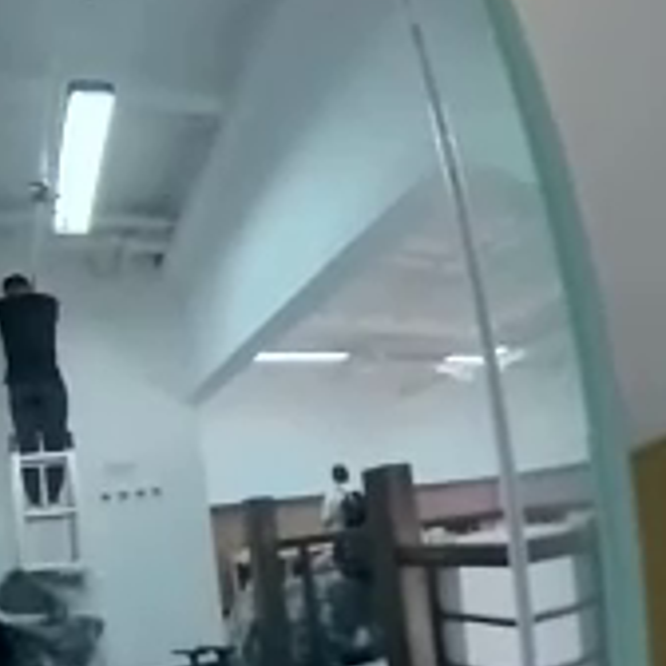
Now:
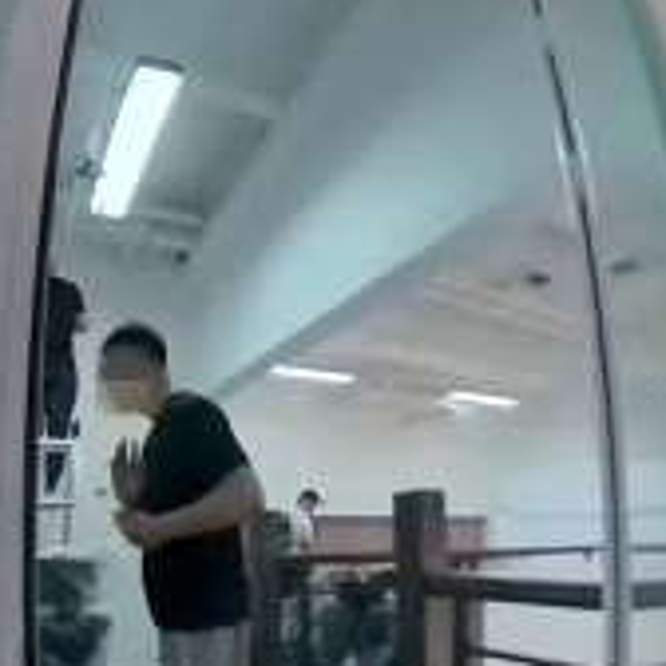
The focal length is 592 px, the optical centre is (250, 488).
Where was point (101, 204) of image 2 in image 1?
[63, 223]
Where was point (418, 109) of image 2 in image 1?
[348, 91]
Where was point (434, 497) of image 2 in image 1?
[399, 470]
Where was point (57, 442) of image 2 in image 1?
[54, 455]
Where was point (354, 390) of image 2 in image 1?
[349, 366]
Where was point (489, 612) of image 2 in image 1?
[464, 578]
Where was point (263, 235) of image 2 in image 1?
[226, 231]
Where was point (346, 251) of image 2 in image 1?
[300, 239]
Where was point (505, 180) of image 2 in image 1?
[432, 153]
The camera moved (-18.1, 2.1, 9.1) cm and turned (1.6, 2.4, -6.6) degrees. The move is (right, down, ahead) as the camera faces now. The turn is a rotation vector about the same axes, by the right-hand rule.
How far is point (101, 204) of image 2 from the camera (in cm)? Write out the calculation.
Same point in image 1: (63, 223)
Lens distortion: too large to triangulate
Depth ≈ 271.7 cm
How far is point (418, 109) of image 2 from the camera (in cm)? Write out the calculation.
Same point in image 1: (348, 91)
Lens distortion: too large to triangulate
Depth ≈ 204.7 cm
